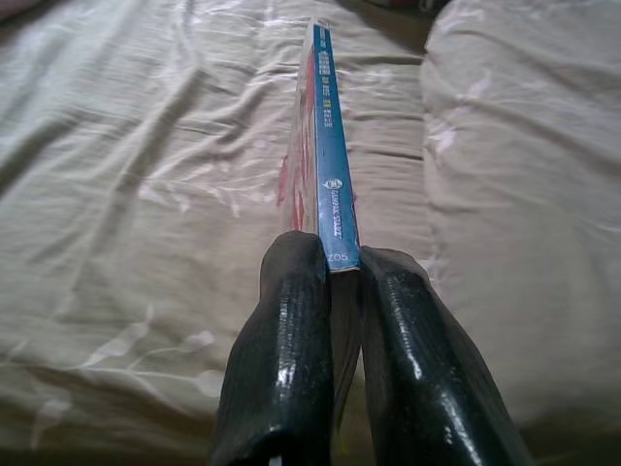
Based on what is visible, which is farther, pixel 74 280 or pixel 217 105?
pixel 217 105

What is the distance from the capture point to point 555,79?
16.22 inches

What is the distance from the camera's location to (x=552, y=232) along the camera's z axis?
30.1 cm

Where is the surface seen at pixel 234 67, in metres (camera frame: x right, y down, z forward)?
(-0.119, -0.245, 0.579)

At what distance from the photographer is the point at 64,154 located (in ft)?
1.493

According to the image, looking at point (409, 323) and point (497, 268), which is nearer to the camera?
point (409, 323)

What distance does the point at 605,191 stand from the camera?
0.325 metres

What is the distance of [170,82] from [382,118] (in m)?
0.302

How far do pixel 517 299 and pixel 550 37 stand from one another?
1.176 ft

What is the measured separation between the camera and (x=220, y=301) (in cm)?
36.4

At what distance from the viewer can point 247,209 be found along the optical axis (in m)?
0.431

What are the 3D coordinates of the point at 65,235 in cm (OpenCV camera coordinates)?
(-25.4, 0.3, 39.5)

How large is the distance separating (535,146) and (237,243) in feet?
0.991

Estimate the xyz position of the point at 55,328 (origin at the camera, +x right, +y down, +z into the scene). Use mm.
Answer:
(-228, 85, 341)

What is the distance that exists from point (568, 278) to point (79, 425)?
1.299ft

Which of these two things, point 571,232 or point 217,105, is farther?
point 217,105

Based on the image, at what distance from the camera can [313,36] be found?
0.200 m

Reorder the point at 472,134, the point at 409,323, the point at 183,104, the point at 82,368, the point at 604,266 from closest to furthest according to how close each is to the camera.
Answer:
the point at 409,323
the point at 604,266
the point at 82,368
the point at 472,134
the point at 183,104

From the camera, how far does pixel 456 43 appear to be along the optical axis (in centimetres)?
50.1

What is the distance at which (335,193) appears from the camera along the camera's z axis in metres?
0.115

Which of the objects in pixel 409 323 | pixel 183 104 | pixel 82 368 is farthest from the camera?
pixel 183 104

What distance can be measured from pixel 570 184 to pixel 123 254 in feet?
1.365

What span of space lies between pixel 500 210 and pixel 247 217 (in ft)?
0.814
